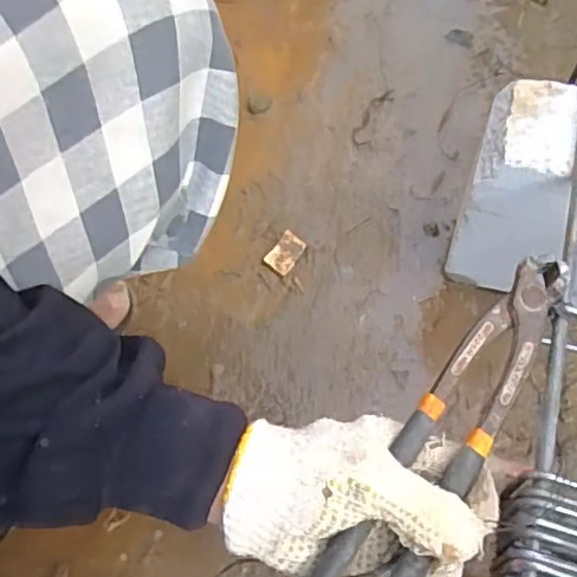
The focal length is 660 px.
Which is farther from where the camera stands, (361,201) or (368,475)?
(361,201)

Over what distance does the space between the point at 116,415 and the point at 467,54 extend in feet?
1.966

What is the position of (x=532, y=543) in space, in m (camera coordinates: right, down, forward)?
(0.119, 0.124, 0.319)

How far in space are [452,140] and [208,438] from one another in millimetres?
456

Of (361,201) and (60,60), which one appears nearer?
(60,60)

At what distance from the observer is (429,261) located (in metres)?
0.608

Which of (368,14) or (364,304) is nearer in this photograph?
(364,304)

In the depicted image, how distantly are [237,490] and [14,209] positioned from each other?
0.554ft

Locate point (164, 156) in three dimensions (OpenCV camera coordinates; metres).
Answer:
(-0.062, -0.067, 0.338)

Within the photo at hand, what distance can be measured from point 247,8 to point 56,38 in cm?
54.8

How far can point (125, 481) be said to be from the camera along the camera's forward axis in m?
0.303

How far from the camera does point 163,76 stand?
320 millimetres

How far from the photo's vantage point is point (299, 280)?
61.1 centimetres

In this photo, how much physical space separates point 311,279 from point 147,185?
0.290 metres

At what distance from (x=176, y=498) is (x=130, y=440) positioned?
40 mm

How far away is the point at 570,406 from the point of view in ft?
1.742

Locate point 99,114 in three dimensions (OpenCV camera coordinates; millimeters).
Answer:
(-88, -82, 318)

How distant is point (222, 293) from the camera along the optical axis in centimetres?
61.2

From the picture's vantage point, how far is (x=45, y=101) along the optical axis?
31.0 centimetres

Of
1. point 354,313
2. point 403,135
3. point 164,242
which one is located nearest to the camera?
point 164,242

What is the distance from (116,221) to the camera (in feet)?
1.128

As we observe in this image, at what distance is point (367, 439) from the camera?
12.56 inches

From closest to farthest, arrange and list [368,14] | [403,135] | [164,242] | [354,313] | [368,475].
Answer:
1. [368,475]
2. [164,242]
3. [354,313]
4. [403,135]
5. [368,14]
